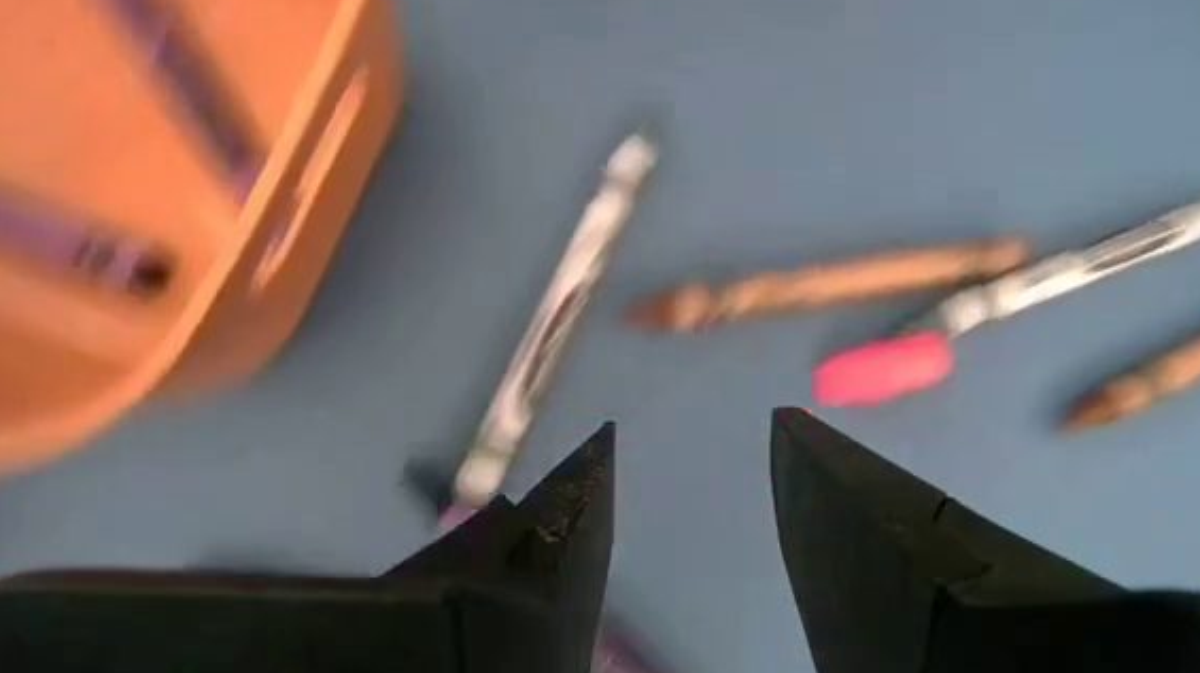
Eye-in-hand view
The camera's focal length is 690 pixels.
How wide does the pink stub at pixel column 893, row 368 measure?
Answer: 1.3 centimetres
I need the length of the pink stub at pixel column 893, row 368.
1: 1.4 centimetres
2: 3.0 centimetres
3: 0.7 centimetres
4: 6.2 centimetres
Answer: 2: 3.0 centimetres
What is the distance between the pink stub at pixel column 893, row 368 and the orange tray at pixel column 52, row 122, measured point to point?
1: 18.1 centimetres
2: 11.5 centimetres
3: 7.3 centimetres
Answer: 1: 18.1 centimetres
